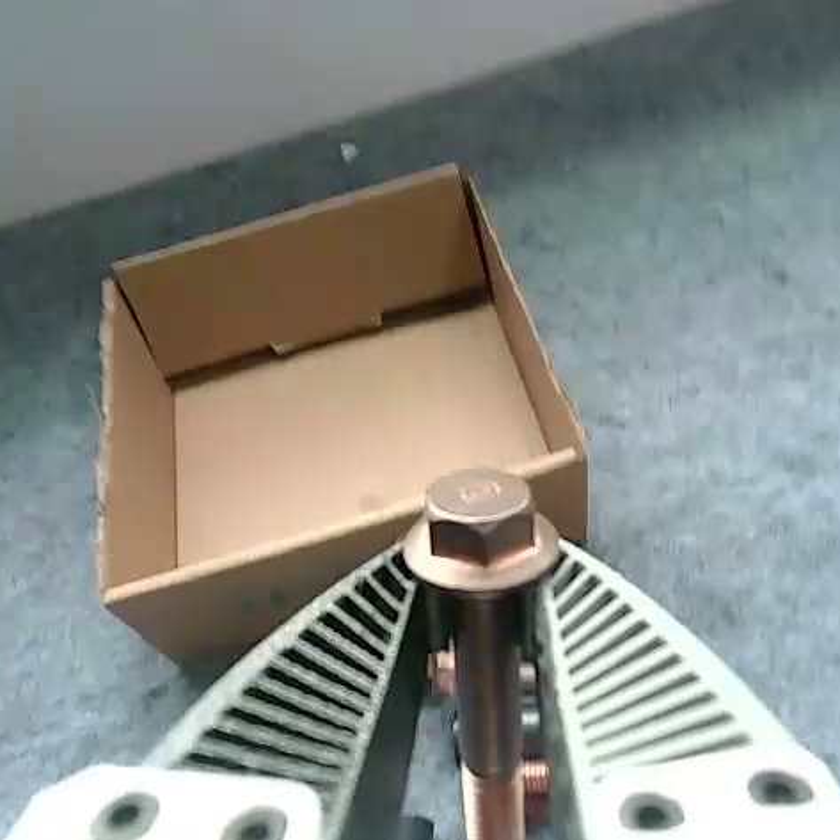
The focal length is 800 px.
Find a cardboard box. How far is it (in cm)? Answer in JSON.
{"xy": [144, 446], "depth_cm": 30.2}
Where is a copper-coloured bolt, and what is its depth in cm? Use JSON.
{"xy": [482, 523], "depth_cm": 11.2}
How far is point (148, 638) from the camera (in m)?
0.257
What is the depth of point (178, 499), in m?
0.317
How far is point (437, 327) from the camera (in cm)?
35.3
